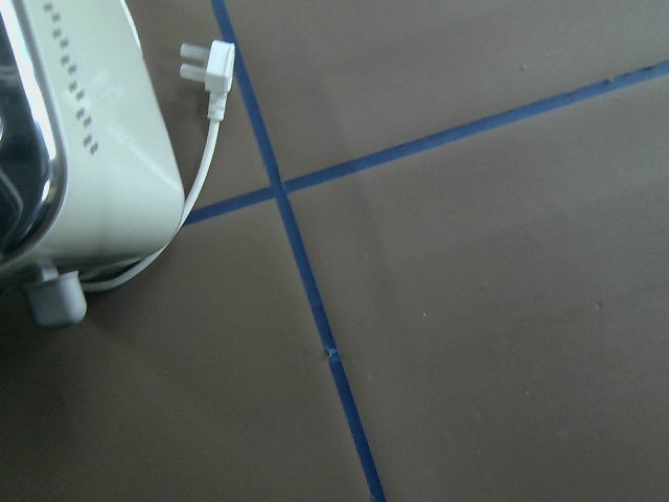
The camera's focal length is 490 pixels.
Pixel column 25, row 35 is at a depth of 197 mm.
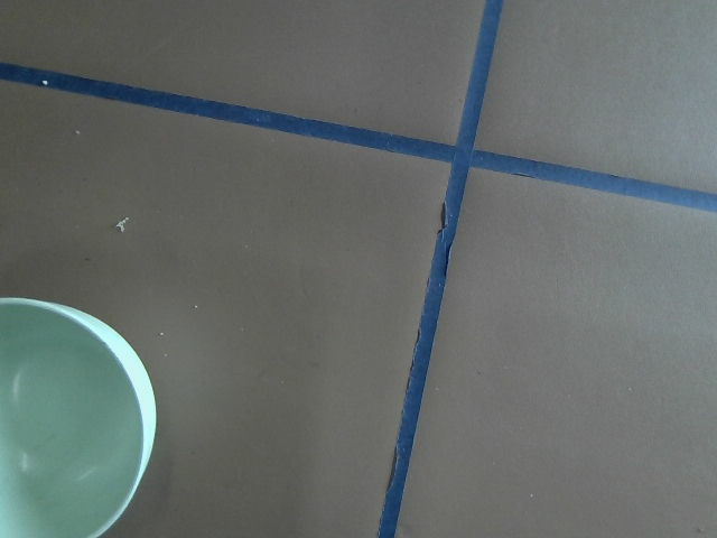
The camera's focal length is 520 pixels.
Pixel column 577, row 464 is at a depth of 309 mm.
